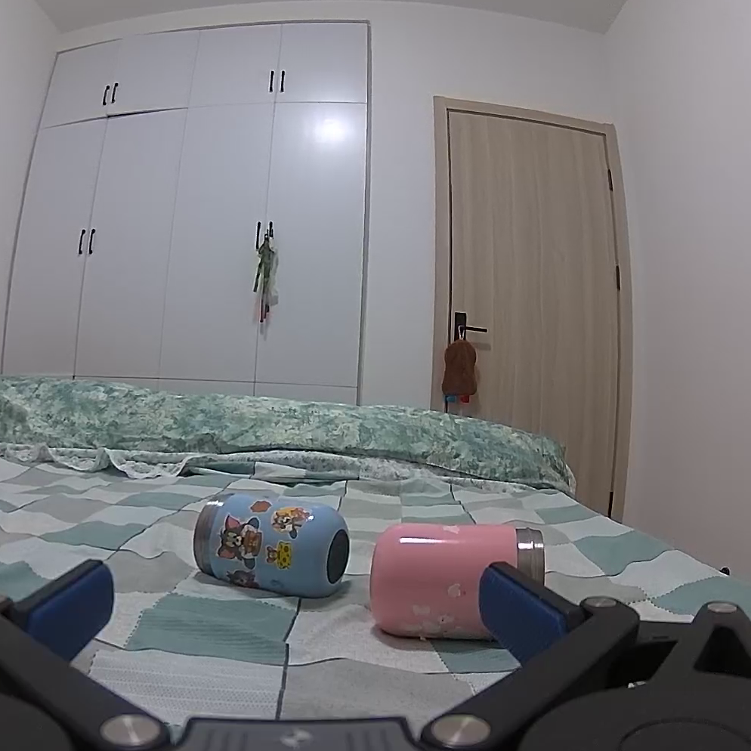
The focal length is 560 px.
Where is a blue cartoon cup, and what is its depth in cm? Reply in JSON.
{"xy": [272, 545], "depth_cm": 43.6}
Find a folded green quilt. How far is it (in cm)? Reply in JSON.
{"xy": [266, 432], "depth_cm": 117.0}
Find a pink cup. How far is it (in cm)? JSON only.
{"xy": [452, 590], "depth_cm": 34.3}
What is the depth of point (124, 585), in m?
0.437
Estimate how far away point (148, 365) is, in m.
2.412
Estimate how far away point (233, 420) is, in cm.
121.3
